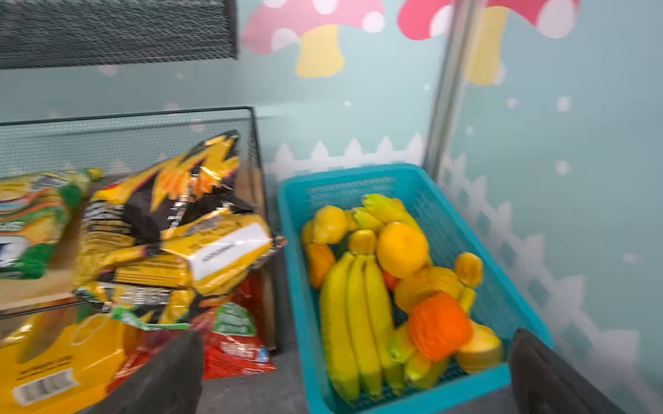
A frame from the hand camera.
distance camera point column 572, row 14
(A) 20.9 inches (B) 5.9 inches (C) 11.1 inches
(C)
Which is further off, point column 442, row 168 or point column 498, row 372?
(A) point column 442, row 168 (B) point column 498, row 372
(A)
Is point column 333, row 130 nearer the camera than point column 502, row 201 is?
(A) Yes (B) No
(B)
Please determine how far apart point column 442, row 168 and point column 333, row 130 are.
(A) 18.9 inches (B) 3.9 inches (C) 8.6 inches
(C)
